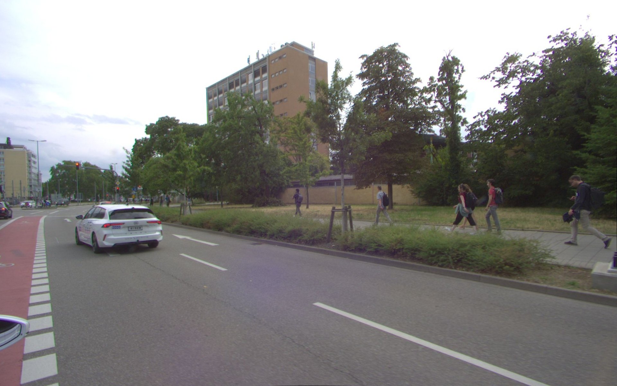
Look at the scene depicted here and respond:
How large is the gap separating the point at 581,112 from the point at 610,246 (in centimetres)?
1811

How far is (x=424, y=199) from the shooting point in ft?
90.0

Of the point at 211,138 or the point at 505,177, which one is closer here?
the point at 505,177

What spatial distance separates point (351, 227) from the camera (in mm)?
9925

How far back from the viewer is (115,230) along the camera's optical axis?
28.8 ft

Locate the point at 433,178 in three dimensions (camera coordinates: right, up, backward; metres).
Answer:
(10.81, 1.69, -27.50)

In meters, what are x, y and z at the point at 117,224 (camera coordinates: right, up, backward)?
(-5.34, -0.69, -8.81)

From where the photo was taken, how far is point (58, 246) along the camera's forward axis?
1066cm

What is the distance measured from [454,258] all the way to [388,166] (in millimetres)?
14217

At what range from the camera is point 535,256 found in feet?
20.0

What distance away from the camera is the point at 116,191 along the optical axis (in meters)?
49.1

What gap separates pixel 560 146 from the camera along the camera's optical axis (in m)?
16.9

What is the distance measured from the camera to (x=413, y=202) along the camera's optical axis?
31271 mm

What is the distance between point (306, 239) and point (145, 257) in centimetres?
468

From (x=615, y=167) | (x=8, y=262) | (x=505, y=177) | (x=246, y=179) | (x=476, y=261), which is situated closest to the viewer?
(x=476, y=261)

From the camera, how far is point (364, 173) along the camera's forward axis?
75.1 ft

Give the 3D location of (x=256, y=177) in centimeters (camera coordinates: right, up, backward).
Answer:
(-519, 206, -3102)

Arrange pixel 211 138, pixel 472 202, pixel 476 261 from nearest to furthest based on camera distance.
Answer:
pixel 476 261 < pixel 472 202 < pixel 211 138

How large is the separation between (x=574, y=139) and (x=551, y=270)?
19009 millimetres

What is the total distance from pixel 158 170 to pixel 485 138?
37747 millimetres

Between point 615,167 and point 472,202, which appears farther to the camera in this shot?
point 615,167

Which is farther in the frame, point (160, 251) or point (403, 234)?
point (160, 251)

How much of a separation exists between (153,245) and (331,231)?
5759 millimetres
